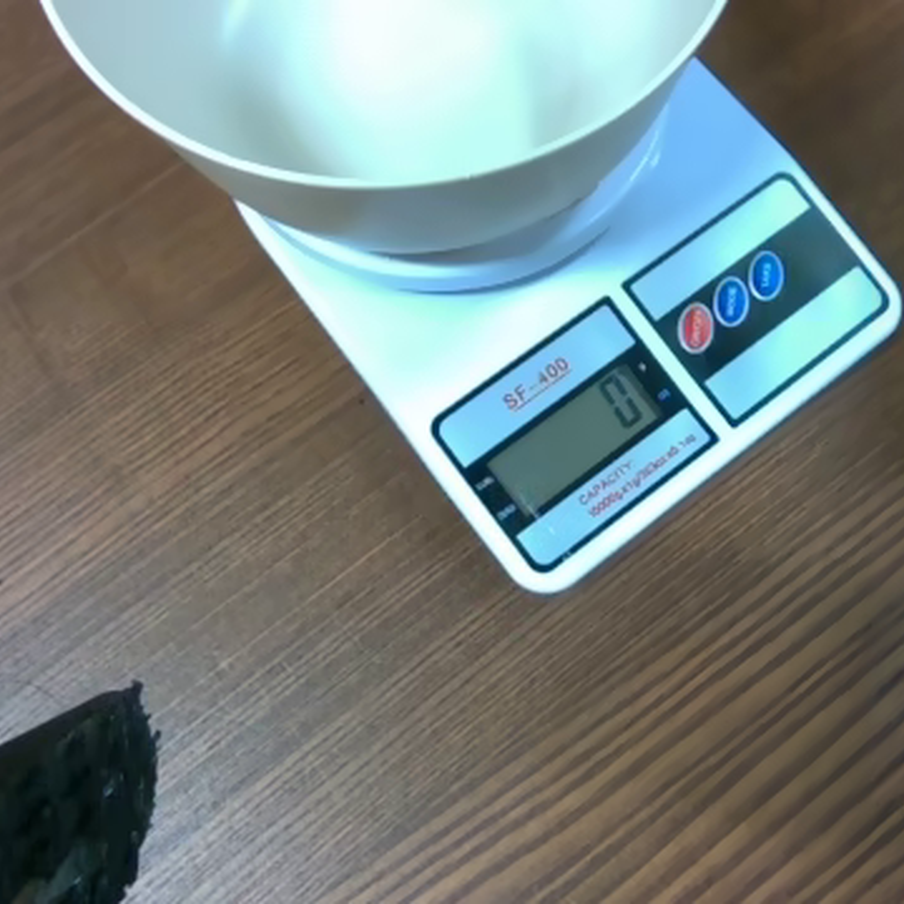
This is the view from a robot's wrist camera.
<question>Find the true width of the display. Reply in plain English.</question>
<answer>0.019 metres wide.</answer>
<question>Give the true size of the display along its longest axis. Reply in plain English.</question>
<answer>About 0.051 metres.</answer>
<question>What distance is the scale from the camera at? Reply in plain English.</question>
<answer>The depth is 0.246 metres.</answer>
